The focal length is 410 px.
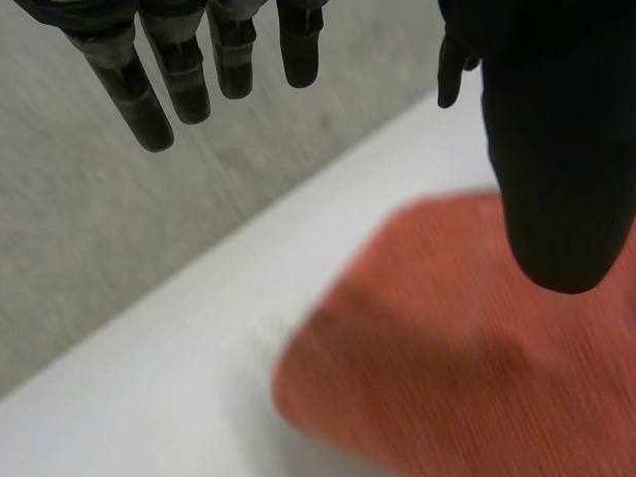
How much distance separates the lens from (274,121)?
0.690 meters

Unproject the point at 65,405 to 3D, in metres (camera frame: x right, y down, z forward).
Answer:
(-0.271, 0.180, 0.430)

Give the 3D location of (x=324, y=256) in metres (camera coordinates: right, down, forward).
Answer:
(0.007, 0.019, 0.437)

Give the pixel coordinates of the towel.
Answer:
[448,372]

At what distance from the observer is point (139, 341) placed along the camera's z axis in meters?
0.480

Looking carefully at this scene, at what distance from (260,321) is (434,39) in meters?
0.714

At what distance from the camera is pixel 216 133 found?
64.7cm

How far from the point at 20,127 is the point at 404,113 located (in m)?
0.629

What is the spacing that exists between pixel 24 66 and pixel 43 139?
0.092 m

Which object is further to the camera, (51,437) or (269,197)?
(269,197)

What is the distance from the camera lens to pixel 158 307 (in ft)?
1.811

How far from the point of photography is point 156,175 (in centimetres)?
61.3

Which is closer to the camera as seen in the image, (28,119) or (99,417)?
(99,417)

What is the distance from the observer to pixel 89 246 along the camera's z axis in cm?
58.4

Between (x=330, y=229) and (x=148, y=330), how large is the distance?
0.838ft

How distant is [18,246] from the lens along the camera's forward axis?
543 mm

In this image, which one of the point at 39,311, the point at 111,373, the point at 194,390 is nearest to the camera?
the point at 194,390

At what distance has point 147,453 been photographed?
29.4 cm
